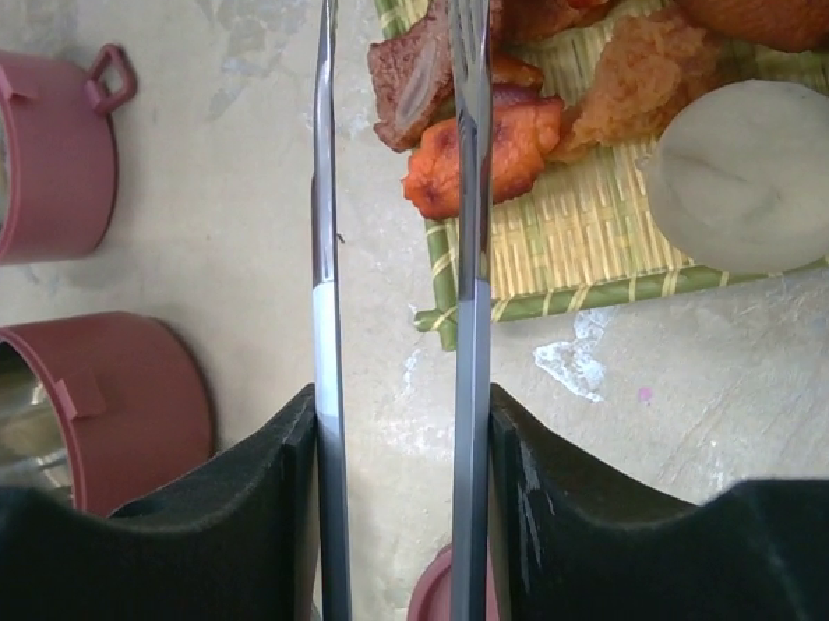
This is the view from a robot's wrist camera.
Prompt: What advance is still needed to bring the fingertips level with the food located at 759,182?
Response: 5.5 centimetres in the pointing direction.

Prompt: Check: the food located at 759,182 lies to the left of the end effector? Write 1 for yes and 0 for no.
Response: 0

